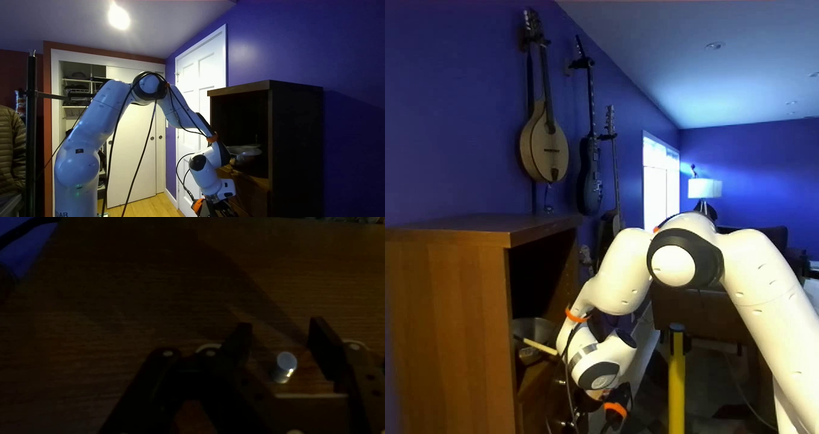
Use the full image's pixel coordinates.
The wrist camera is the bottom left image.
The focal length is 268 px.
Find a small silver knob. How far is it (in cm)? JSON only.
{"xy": [285, 362], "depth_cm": 14.6}
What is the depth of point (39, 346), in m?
0.155
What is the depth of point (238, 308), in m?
0.187
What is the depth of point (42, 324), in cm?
16.5
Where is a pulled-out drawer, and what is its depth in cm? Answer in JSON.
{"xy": [247, 258], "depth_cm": 22.2}
